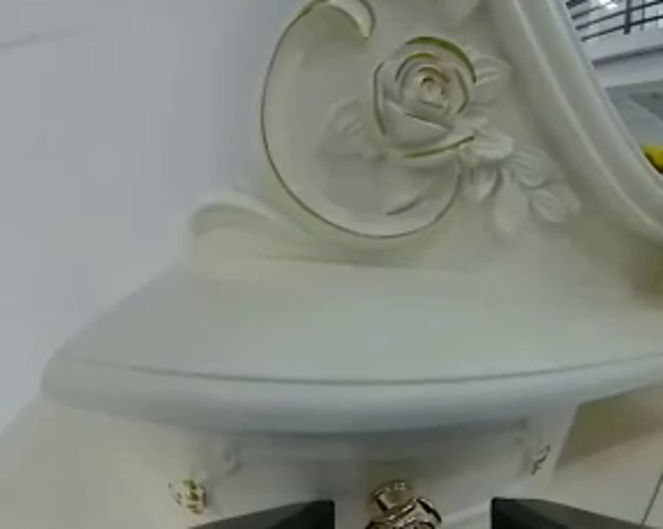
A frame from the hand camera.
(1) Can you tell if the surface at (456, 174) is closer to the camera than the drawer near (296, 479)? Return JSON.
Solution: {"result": false}
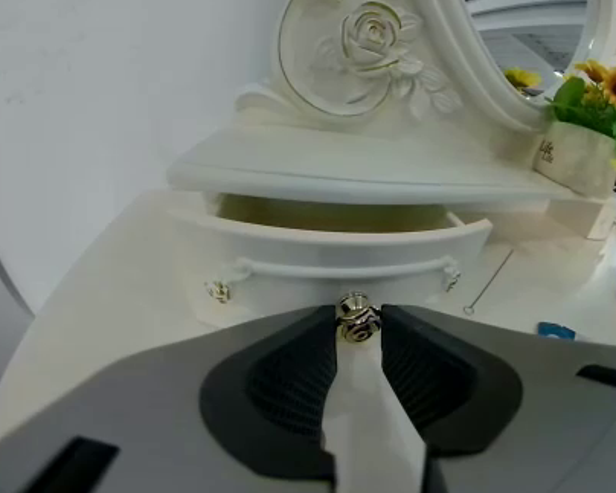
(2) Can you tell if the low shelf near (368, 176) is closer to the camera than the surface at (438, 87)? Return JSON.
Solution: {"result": true}
